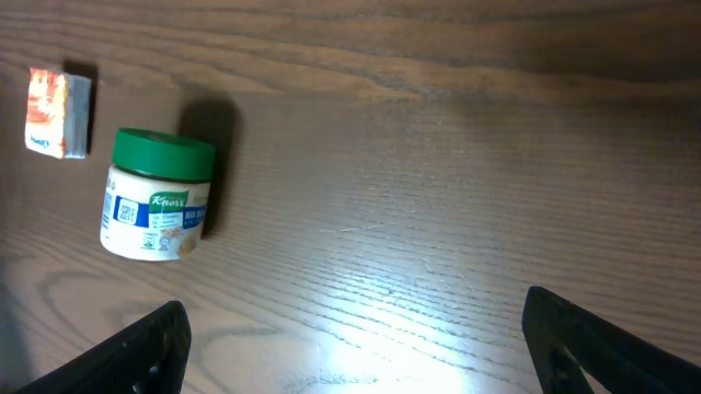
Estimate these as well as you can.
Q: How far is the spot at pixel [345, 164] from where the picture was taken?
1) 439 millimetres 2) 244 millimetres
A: 2)
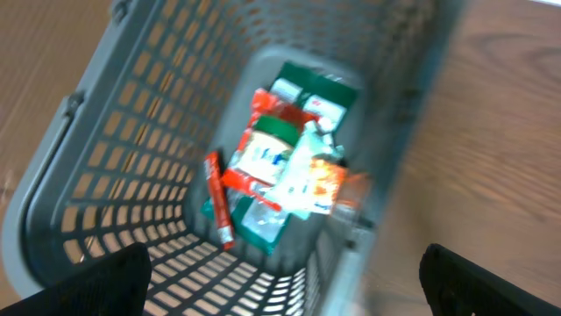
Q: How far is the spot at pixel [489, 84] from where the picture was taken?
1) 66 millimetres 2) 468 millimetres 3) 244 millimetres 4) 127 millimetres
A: 2)
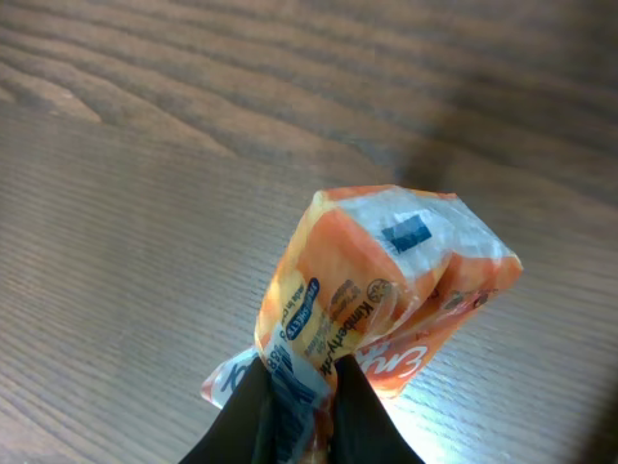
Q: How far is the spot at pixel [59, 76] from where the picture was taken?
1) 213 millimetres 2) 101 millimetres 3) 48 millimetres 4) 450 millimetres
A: 1)
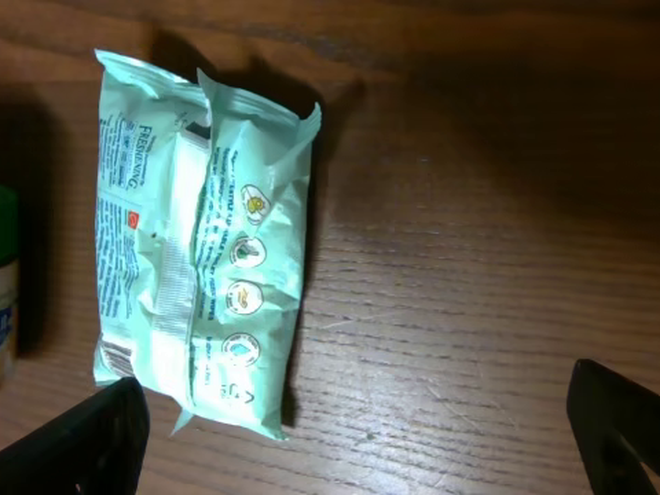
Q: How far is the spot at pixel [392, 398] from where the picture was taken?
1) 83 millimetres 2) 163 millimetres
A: 2)
